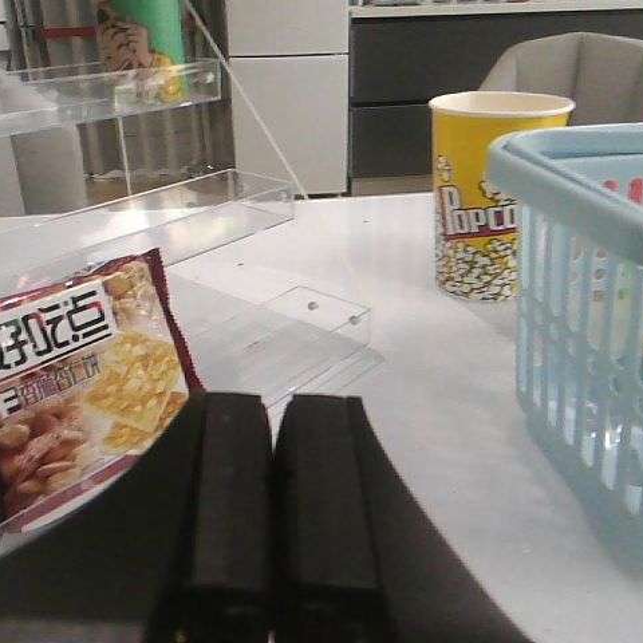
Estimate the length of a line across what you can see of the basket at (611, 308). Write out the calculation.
True size ≈ 23.9 cm
Opposite edges: (596, 126), (596, 525)
Size in the image = 525 − 126 = 399 px
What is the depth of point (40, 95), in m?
0.43
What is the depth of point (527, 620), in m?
0.31
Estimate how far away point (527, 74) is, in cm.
163.3
